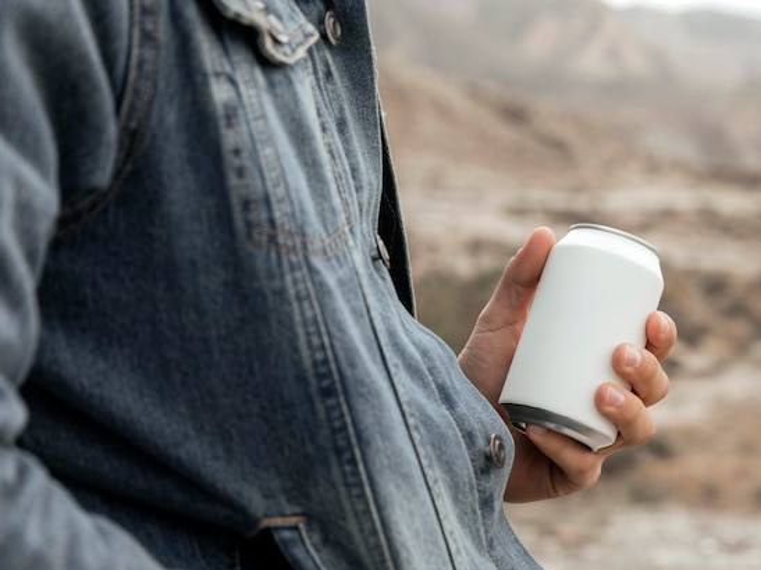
* **the white soda can_width:** 0.07 metres
* **camera-to-can lid distance:** 0.89 metres
* **true length of the can lid:** 0.05 metres
* **the white soda can len:** 0.12 metres
* **the white soda can depth from viewpoint:** 0.87 metres
